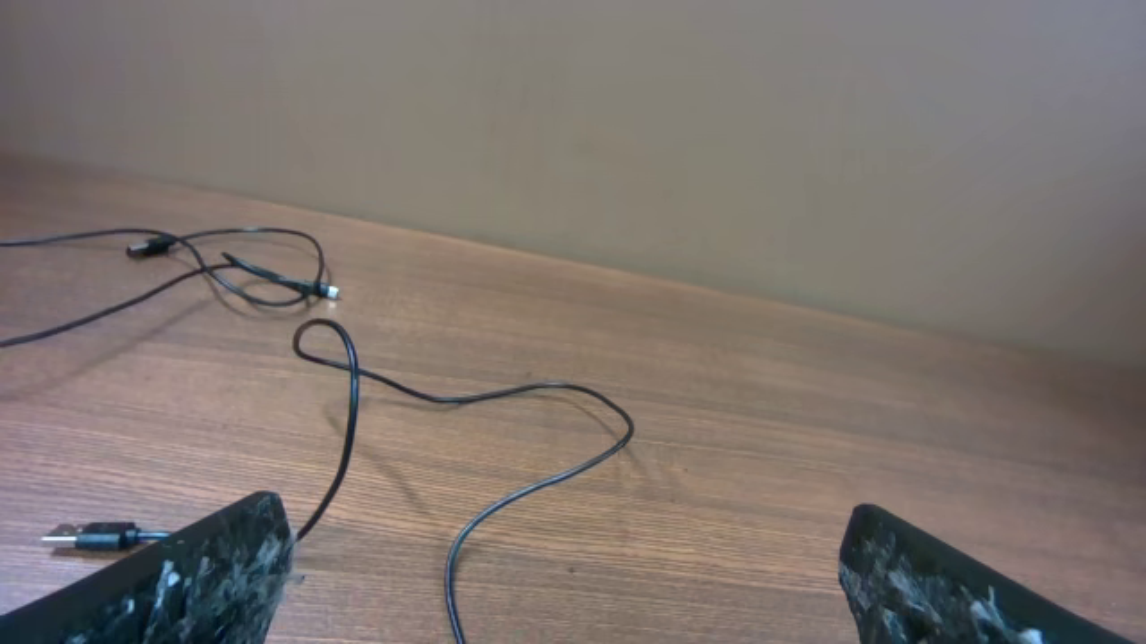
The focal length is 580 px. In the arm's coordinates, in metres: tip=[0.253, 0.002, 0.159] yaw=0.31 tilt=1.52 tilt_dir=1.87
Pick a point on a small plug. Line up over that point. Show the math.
Small plug: at (110, 535)
Spot straight below the gripper: below the picture
Gap right in the picture: about -0.169 m
Gap up in the picture: about 0.105 m
Picture right, in the arm's axes = (cos(yaw), sin(yaw)) = (cos(0.31), sin(0.31)) = (0.952, 0.305)
Picture up, in the arm's axes = (-sin(yaw), cos(yaw)) = (-0.305, 0.952)
Move = gap right * picture right + gap up * picture up = -0.169 * (0.952, 0.305) + 0.105 * (-0.305, 0.952) = (-0.193, 0.048) m
New position = tip + move = (0.253, 0.002) + (-0.193, 0.048) = (0.060, 0.050) m
Distance to move = sqrt((-0.193)^2 + 0.048^2) = 0.199 m
Lined up before the move (within 0.02 m)? 0.199 >= 0.02, so no
